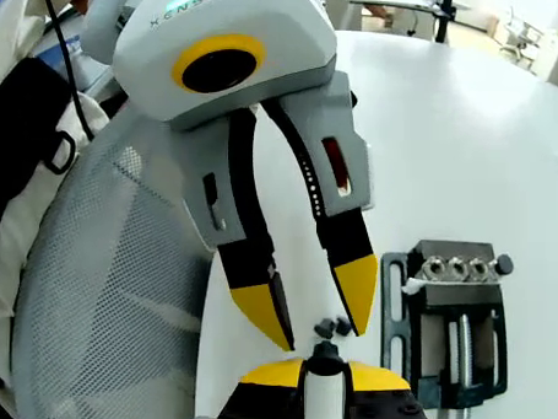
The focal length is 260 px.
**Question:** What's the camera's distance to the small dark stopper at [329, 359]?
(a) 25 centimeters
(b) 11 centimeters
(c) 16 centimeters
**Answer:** b

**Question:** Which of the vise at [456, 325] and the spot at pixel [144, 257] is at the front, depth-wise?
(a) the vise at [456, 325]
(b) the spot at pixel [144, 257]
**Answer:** a

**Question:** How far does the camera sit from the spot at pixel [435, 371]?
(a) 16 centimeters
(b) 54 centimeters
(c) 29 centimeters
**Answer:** a

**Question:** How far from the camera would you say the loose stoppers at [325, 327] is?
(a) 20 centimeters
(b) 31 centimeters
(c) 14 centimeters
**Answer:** a

